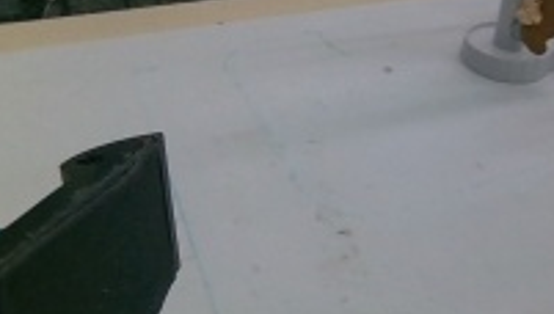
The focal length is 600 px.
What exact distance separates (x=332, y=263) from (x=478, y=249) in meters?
0.064

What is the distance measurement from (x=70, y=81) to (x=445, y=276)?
0.787 ft

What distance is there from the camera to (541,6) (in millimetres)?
332

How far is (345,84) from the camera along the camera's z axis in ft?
1.180

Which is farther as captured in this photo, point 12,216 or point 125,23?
point 125,23

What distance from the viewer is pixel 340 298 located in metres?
0.237

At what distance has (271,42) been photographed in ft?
1.307

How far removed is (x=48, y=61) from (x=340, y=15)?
0.621 ft

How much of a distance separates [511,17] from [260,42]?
0.162m

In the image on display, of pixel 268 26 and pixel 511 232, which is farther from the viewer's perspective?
pixel 268 26

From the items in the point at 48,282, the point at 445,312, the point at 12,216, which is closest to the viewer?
the point at 48,282

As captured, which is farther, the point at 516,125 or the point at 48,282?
the point at 516,125

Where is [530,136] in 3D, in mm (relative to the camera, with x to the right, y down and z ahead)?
(141, -11, 314)

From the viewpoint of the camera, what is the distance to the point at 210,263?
0.838ft

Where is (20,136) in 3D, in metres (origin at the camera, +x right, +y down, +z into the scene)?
(-0.123, -0.011, 0.327)

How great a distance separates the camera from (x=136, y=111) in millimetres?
342

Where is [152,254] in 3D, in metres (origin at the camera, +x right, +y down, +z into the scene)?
(-0.016, 0.013, 0.086)

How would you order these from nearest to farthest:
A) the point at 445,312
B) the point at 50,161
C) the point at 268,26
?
the point at 445,312, the point at 50,161, the point at 268,26

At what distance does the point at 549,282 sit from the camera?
23.6 centimetres

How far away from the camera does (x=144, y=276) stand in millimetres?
85

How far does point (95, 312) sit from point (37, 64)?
336mm

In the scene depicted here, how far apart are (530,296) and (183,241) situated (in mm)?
146

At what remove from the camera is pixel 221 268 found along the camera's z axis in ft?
0.829
